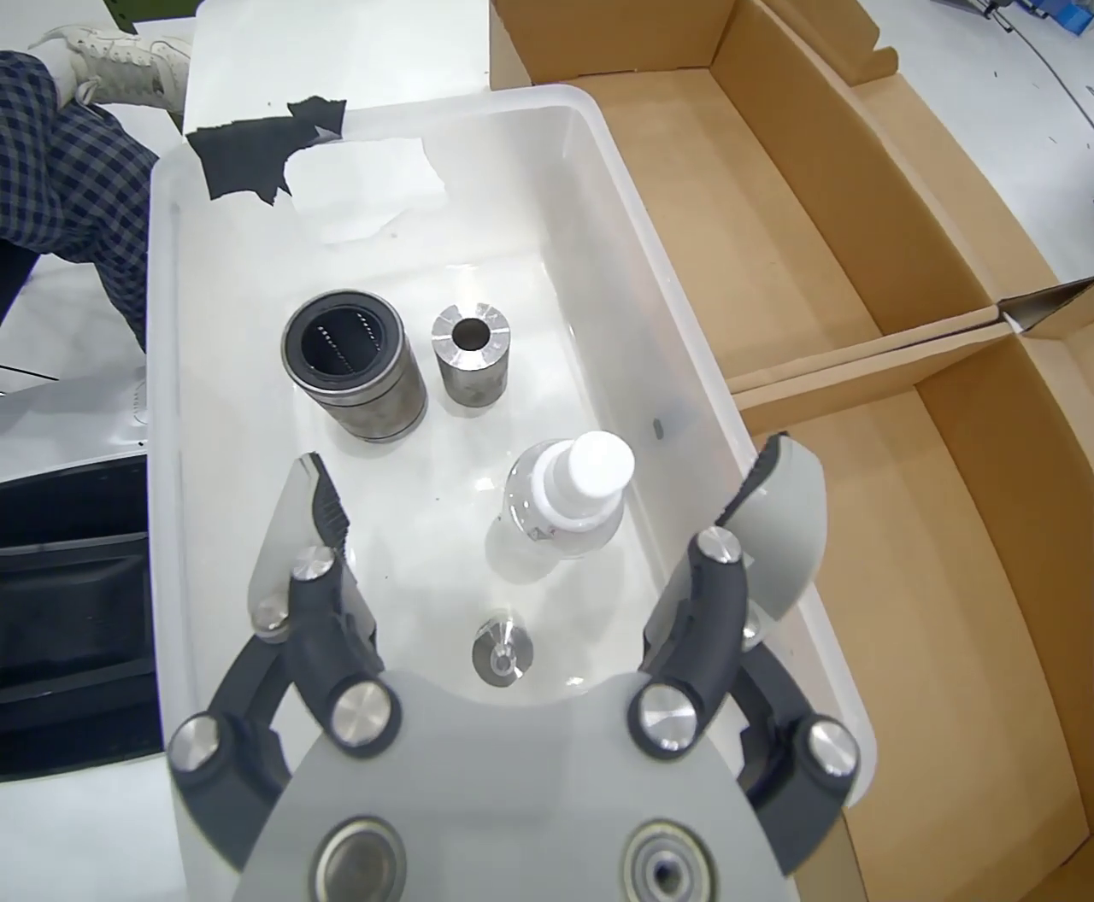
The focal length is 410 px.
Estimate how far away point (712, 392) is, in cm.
14.6
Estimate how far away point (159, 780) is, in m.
0.357
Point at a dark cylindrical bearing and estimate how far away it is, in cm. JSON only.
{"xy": [347, 352], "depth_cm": 20.1}
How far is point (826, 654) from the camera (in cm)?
12.1
